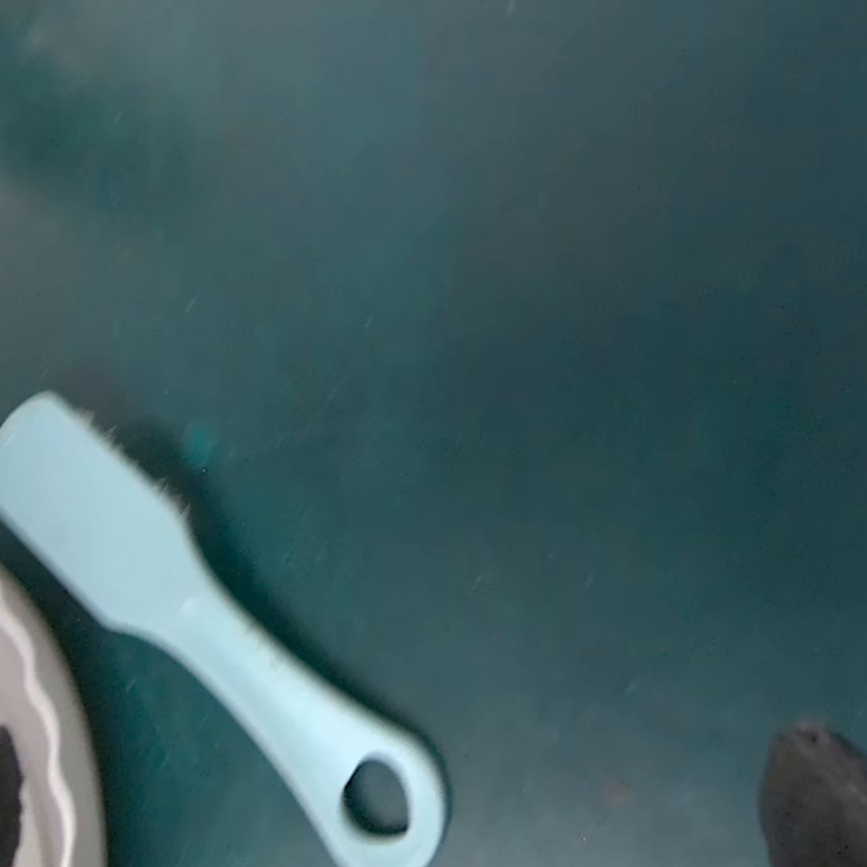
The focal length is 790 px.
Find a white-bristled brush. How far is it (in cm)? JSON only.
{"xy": [73, 496], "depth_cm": 24.1}
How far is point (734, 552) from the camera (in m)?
0.179
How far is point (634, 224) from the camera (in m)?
0.207
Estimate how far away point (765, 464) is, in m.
0.181
